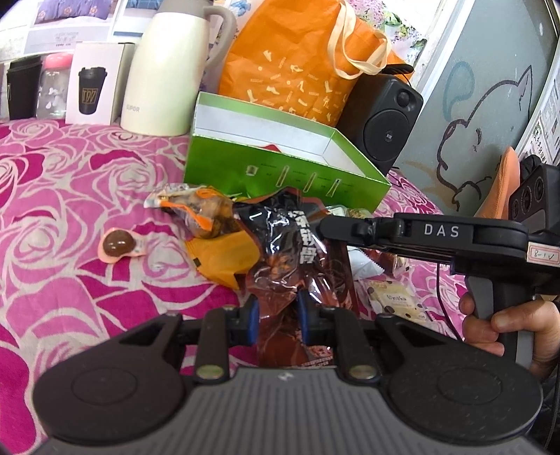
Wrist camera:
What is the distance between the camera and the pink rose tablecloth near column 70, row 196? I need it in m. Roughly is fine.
Looks like 0.19 metres.
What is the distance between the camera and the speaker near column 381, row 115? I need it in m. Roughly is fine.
Looks like 0.45 metres.
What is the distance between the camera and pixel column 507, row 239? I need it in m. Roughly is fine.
Looks like 0.10 metres.
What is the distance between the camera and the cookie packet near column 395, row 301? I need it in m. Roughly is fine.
Looks like 0.24 metres.
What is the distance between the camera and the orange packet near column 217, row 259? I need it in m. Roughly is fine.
Looks like 0.21 metres.
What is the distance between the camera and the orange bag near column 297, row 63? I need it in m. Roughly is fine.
Looks like 0.42 metres.
